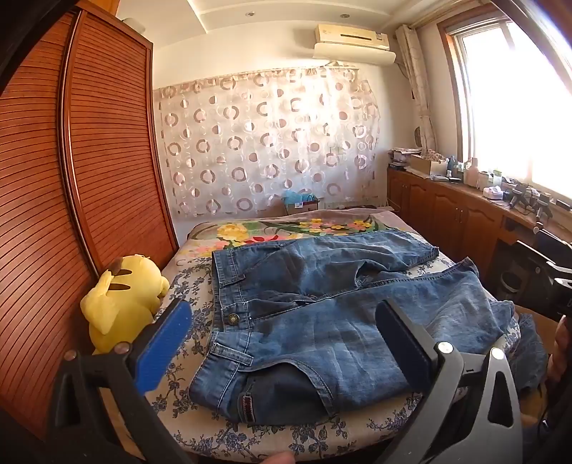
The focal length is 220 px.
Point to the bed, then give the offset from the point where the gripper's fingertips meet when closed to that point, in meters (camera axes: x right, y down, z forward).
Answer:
(286, 228), offset (0.016, -0.087, 1.259)

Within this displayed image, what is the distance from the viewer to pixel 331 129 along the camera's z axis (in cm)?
195.5

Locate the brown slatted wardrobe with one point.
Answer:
[89,161]

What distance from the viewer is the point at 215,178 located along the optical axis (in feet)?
6.80

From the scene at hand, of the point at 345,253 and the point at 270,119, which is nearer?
the point at 345,253

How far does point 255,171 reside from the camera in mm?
2086

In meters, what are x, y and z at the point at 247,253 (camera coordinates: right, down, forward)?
(-0.086, 0.040, 0.522)

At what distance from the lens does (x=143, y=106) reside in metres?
0.90

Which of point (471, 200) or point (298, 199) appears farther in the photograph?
point (298, 199)

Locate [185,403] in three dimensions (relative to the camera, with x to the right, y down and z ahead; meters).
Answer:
(-0.129, 0.218, 0.203)

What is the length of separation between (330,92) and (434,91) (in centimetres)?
109.9

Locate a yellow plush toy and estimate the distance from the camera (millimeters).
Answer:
(125, 296), 544 millimeters

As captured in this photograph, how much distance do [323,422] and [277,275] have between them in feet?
0.95

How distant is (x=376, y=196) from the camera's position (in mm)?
2254

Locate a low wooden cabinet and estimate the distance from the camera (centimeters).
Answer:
(465, 214), 114.2 centimeters

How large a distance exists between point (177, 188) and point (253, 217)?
878mm

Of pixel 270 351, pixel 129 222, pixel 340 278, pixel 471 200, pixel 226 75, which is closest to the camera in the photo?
pixel 270 351

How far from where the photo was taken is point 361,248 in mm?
470

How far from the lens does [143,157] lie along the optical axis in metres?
0.98

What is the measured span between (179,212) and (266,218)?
119.3cm

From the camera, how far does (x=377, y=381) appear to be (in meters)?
0.19
